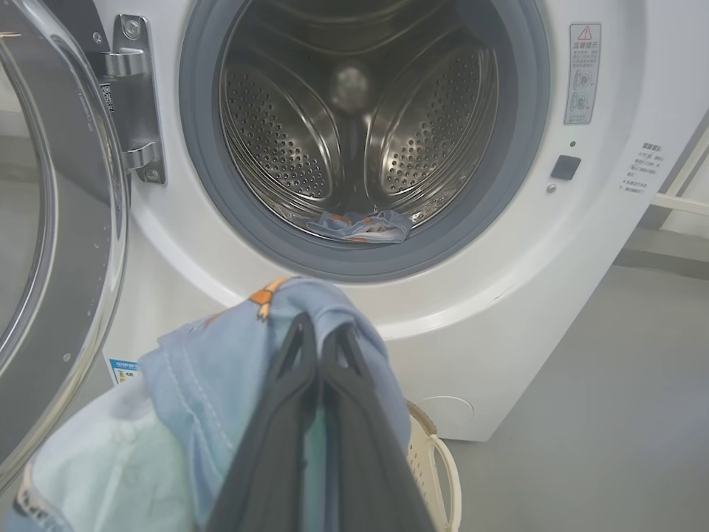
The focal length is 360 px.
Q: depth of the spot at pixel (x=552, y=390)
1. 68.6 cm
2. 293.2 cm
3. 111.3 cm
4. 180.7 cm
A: 1
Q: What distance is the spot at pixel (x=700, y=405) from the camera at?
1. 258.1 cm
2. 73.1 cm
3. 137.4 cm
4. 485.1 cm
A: 2
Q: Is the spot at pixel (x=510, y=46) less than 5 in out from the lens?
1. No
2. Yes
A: 1
